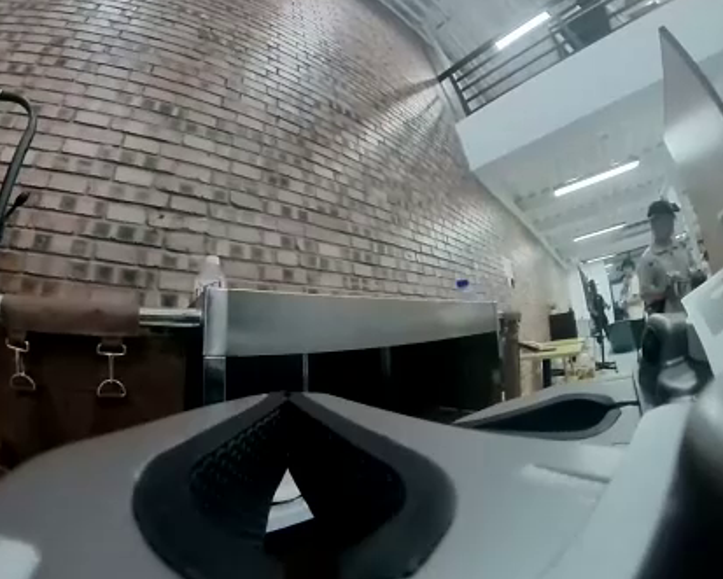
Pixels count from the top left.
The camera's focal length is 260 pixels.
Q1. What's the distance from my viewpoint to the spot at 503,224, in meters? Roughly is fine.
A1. 3.14 meters.

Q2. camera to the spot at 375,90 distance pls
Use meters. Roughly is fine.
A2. 1.64 meters.

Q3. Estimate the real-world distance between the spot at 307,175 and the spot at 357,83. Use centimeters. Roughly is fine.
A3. 105 centimeters.

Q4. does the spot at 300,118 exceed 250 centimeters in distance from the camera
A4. No.

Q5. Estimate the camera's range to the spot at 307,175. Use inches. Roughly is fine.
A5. 40 inches.

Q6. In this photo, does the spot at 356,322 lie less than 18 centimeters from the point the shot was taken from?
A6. No.

